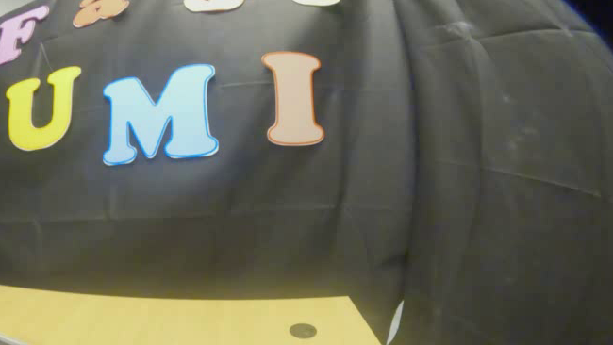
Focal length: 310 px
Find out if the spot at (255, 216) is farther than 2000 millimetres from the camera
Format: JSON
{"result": false}
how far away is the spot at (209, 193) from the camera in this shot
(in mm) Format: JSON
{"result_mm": 731}
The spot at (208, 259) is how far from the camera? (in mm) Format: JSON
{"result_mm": 722}
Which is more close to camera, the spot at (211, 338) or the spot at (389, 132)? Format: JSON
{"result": "spot at (211, 338)"}
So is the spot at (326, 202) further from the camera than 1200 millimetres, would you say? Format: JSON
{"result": false}
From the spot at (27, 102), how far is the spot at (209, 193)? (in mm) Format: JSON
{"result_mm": 727}
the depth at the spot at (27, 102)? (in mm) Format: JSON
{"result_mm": 640}
